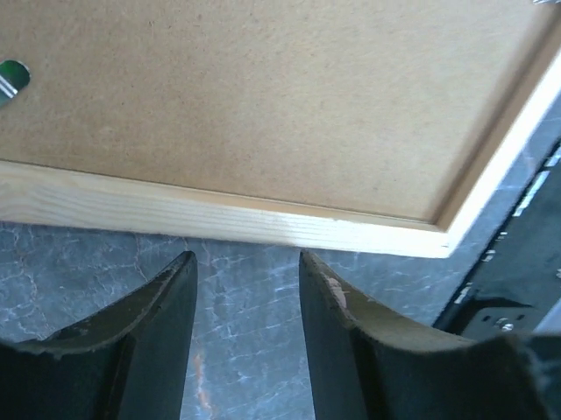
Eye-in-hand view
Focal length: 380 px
[INFO] depth to point column 178, row 322 (cm): 10.6
[INFO] point column 142, row 271 depth estimate (cm): 15.4
[INFO] distance camera to point column 383, row 22 (cm): 12.9
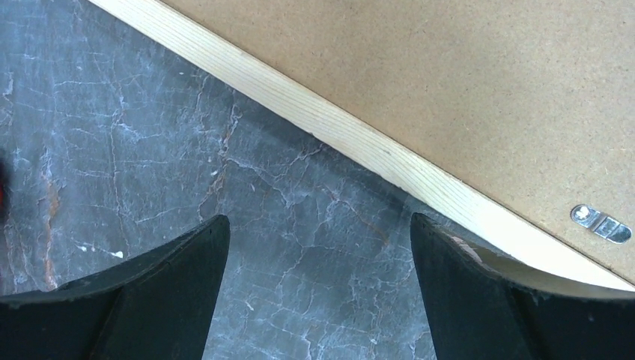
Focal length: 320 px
[INFO] depth to point column 397, row 14 (cm): 12.6
[INFO] point column 37, row 32 depth estimate (cm): 16.5
[INFO] distance camera to point column 108, row 229 (cm): 18.9
